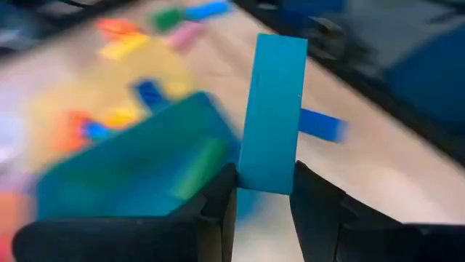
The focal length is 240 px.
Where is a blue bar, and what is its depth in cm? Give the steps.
Position in the image: (272, 115)
Edge pixels: (262, 190), (282, 37)
Size in the image = √((282 − 262)² + (190 − 37)²) = 154 px
Real size ≈ 6.7 cm
Distance from the camera = focal length × real size ÷ size in the image = 240 × 6.7 ÷ 154 = 10.4 cm
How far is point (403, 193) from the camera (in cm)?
21.3
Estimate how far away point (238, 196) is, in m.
0.235
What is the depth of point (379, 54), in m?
0.298
